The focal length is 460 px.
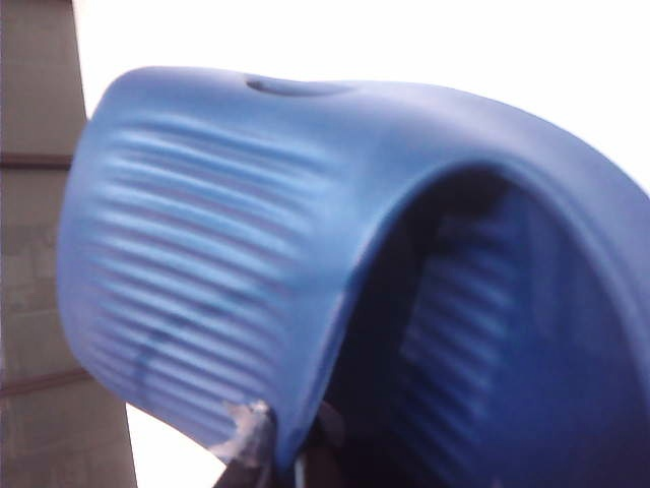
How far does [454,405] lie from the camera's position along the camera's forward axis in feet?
0.330

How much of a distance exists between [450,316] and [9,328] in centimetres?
255.9

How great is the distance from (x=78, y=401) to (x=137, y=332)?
8.440ft

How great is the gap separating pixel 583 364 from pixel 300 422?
56 mm

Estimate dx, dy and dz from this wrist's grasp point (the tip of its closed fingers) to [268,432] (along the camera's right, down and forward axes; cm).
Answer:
(-0.3, -0.4, -1.1)

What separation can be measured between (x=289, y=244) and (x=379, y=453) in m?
0.064

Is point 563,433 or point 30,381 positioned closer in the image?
point 563,433

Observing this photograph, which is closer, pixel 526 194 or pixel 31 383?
pixel 526 194

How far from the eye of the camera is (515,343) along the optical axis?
9.6 centimetres

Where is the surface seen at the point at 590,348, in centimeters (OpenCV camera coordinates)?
(5.0, 2.0, 8.9)

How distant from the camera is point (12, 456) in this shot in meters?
2.034

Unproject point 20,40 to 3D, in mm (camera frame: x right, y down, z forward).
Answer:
(-1676, -1099, 2462)

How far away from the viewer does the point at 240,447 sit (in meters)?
0.080

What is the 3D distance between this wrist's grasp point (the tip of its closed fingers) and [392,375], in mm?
28

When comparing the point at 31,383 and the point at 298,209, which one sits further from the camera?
the point at 31,383

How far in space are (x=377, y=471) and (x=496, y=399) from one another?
36 millimetres

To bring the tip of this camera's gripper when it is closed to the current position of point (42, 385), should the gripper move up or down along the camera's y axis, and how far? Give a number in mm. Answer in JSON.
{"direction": "down", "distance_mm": 612}

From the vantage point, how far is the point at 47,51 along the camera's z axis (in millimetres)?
2537

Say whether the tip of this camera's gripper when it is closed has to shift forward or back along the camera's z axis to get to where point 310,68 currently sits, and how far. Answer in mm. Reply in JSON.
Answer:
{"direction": "forward", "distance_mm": 65}

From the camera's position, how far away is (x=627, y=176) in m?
0.095

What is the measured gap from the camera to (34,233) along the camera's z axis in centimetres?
228.4

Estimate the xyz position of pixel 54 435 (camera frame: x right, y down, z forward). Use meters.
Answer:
(-1.300, 0.886, 2.151)

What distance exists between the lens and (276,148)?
7.9 cm

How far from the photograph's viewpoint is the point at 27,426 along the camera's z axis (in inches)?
82.47

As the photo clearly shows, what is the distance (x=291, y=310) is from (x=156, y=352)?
0.098 ft
